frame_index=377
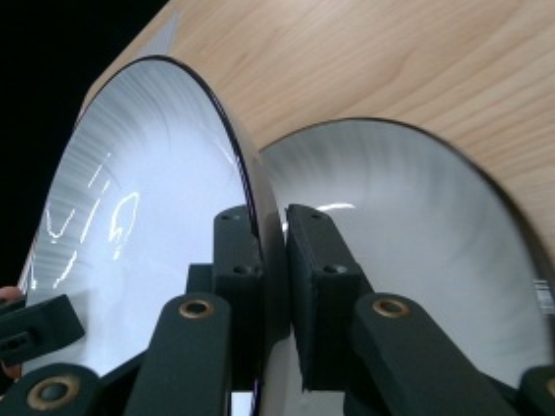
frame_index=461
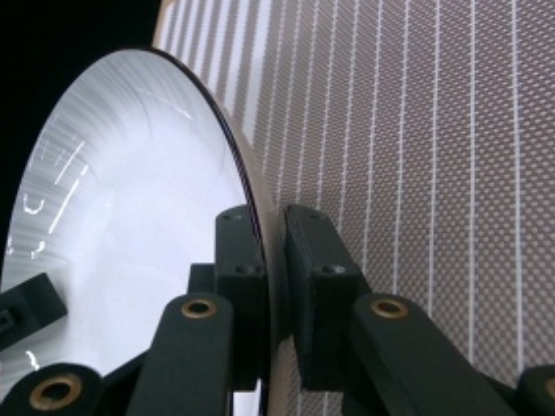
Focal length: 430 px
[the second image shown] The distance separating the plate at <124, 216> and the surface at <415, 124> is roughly five inches.
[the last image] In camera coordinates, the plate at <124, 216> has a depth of seven inches.
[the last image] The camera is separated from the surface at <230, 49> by eleven inches.
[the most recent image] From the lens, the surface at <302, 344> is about three inches away.
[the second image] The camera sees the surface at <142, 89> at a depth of six inches.
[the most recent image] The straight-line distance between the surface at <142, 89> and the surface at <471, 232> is five inches.
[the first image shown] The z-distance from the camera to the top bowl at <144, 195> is seven inches.
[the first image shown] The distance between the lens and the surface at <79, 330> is seven inches.
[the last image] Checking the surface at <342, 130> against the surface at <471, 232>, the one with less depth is the surface at <471, 232>.
